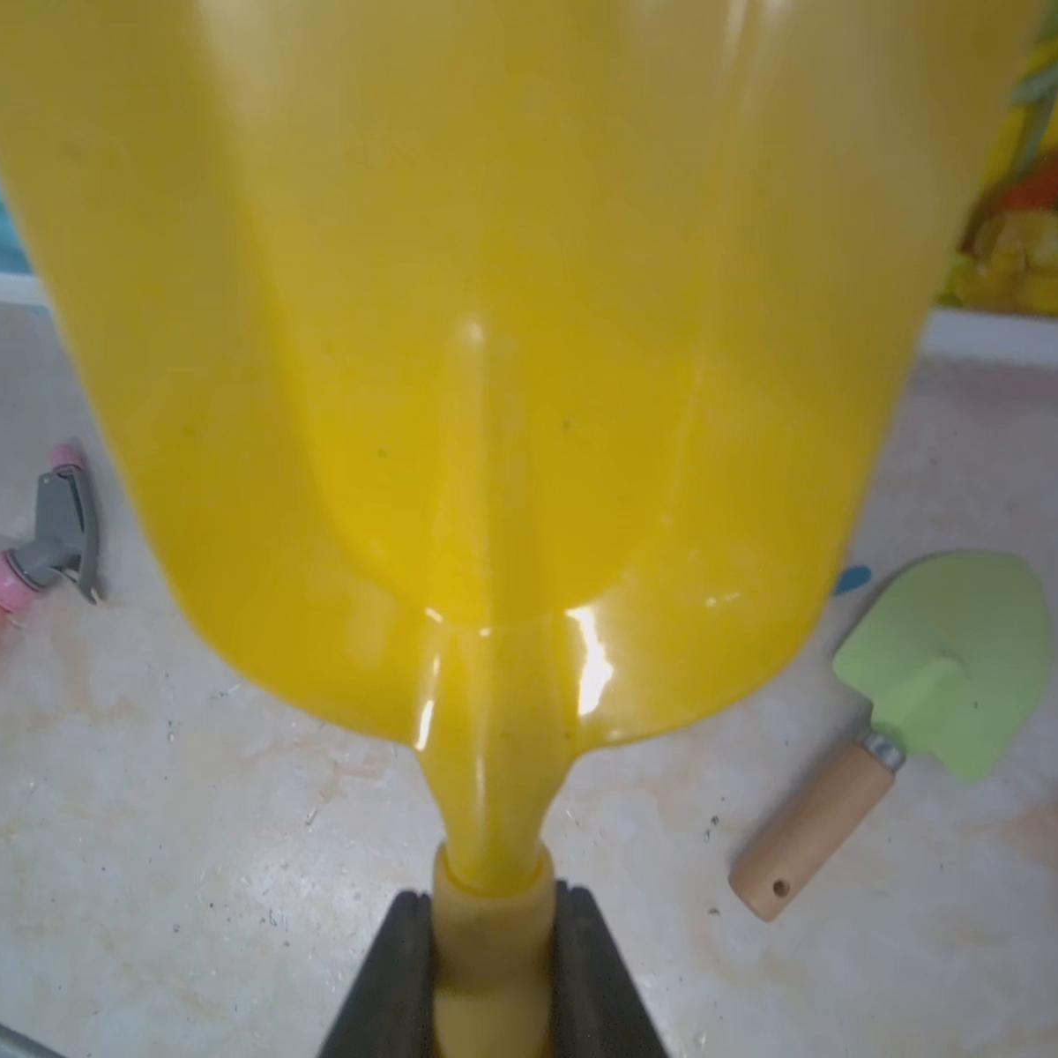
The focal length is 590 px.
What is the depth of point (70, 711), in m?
0.333
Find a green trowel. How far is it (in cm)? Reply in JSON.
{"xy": [948, 648], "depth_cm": 25.7}
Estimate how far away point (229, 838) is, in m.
0.307
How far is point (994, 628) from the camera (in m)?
0.258
